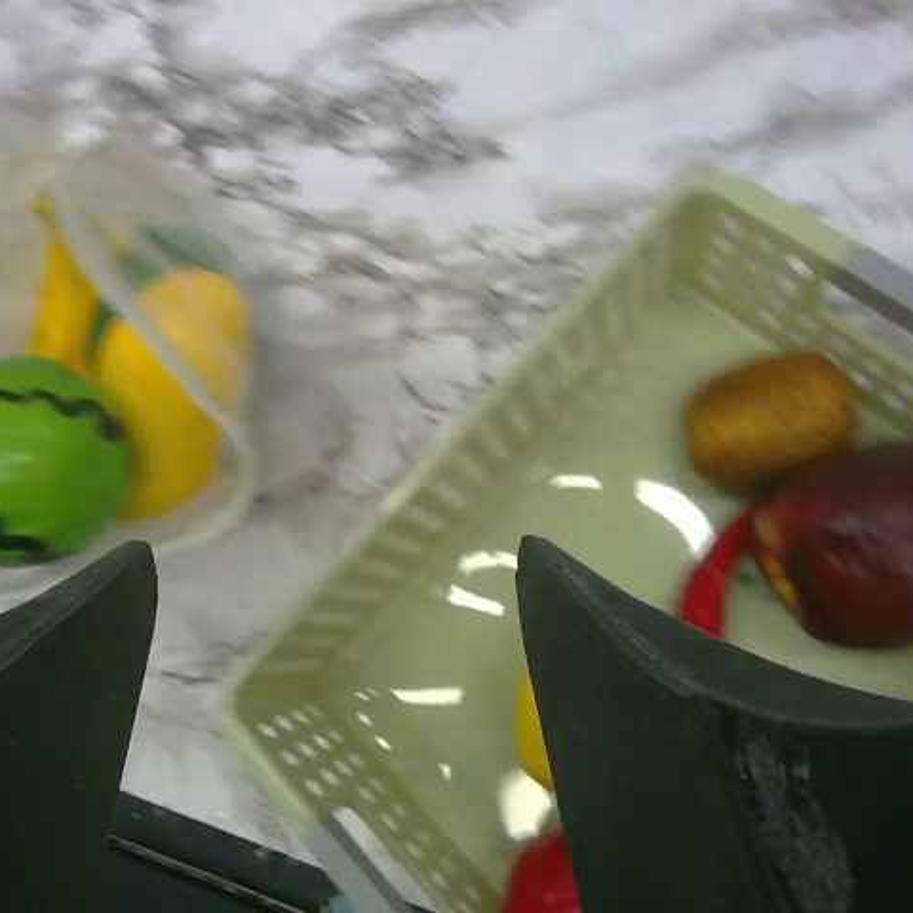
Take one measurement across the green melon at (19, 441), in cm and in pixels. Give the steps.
True span ≈ 7.4 cm
Edge pixels: (19, 358), (19, 563)
Span in pixels = 563 − 358 = 205 px
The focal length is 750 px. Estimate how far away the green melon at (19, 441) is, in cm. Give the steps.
Distance from the camera = focal length × true span ÷ span in pixels = 750 × 7.4 ÷ 205 = 27.1 cm
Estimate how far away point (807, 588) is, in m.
0.271
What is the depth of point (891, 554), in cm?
25.3
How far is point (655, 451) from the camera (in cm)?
34.4
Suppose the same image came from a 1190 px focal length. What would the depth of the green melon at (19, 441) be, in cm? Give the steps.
Distance from the camera = focal length × true span ÷ span in pixels = 1190 × 7.4 ÷ 205 = 43.0 cm
